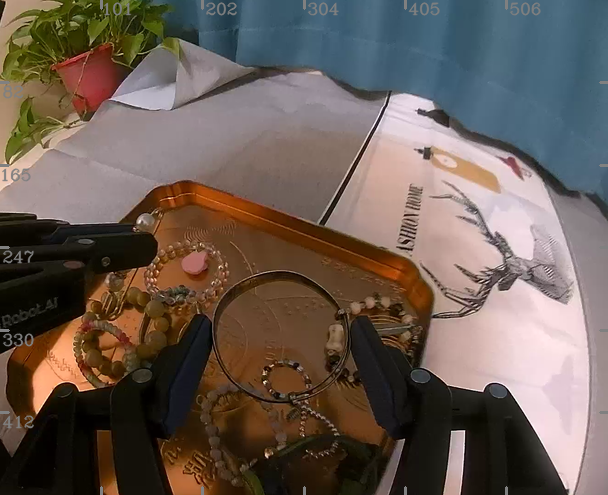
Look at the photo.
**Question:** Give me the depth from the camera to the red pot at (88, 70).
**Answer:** approx. 32.5 cm

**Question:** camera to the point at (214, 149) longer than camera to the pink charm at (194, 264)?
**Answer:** yes

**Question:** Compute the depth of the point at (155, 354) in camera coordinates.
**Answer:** approx. 15.1 cm

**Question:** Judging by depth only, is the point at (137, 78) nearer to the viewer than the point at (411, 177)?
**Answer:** no

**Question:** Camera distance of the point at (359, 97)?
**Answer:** approx. 46.5 cm

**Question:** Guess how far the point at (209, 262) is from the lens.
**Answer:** approx. 20.9 cm

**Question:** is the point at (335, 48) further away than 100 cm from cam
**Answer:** no

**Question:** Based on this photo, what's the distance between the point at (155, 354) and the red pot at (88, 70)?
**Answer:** approx. 51.6 cm

